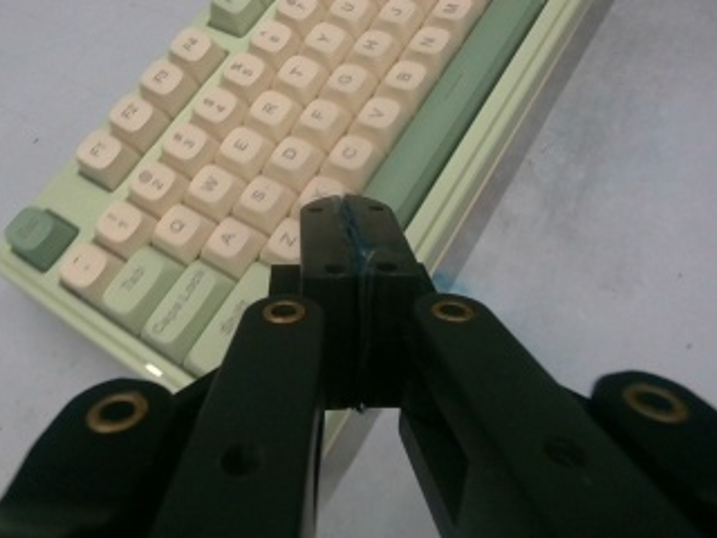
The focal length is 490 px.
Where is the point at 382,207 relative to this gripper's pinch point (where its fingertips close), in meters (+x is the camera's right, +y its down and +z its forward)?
(0.010, -0.010, 0.007)

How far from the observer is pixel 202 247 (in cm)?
16.3

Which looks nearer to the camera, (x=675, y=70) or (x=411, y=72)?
(x=411, y=72)

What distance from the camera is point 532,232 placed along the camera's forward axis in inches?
7.09

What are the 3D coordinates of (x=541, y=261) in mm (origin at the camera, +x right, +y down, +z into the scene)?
(63, -3, 175)

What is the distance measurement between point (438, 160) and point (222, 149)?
0.076 metres

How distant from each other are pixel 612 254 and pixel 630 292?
0.014m

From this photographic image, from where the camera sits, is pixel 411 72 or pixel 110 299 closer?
pixel 110 299

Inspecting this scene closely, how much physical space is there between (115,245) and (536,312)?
144mm

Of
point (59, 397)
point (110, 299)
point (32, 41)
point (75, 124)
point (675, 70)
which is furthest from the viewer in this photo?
point (32, 41)

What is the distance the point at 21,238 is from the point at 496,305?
16.6 centimetres

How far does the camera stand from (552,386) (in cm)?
6.4

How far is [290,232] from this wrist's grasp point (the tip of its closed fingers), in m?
0.054

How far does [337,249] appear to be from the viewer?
95mm

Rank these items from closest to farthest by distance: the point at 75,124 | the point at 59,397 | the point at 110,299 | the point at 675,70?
the point at 110,299 < the point at 59,397 < the point at 675,70 < the point at 75,124

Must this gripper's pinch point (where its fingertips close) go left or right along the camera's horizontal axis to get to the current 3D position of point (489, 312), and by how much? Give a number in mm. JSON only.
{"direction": "right", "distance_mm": 25}

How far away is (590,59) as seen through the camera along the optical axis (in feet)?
0.686

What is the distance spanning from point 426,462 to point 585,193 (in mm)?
140

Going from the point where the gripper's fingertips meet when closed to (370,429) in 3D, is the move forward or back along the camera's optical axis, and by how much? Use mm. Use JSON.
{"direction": "forward", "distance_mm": 50}

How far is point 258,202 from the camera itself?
16.3 cm

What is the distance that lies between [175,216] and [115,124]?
0.048 m

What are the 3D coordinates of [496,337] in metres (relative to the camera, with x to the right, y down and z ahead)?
(0.020, 0.010, 0.074)

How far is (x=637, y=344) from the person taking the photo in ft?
0.525

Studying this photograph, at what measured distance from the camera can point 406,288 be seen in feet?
0.285

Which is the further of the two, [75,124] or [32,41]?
[32,41]

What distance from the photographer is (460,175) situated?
0.170 m

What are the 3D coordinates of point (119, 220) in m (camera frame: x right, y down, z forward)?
(-0.083, -0.017, 0.162)
